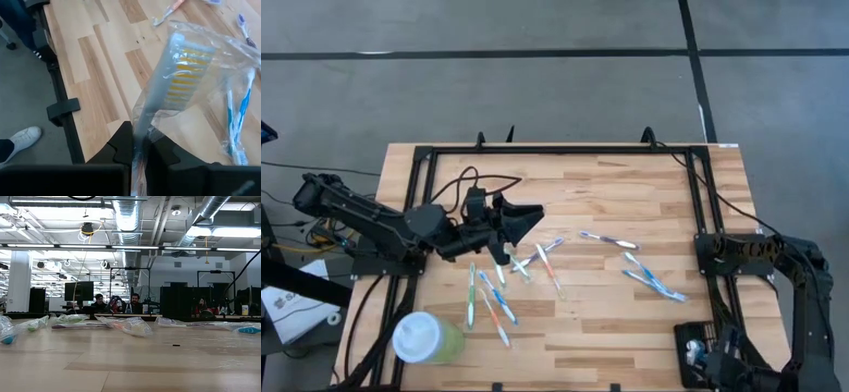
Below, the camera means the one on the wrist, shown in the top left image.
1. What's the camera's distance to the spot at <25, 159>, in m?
1.122 metres
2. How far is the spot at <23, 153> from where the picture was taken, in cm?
113.7 centimetres
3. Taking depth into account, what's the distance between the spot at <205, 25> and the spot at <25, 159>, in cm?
125.5 centimetres
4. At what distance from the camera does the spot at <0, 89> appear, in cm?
131.3 centimetres
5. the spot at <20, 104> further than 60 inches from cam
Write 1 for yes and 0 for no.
0
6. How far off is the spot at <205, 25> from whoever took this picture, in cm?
43.3 centimetres
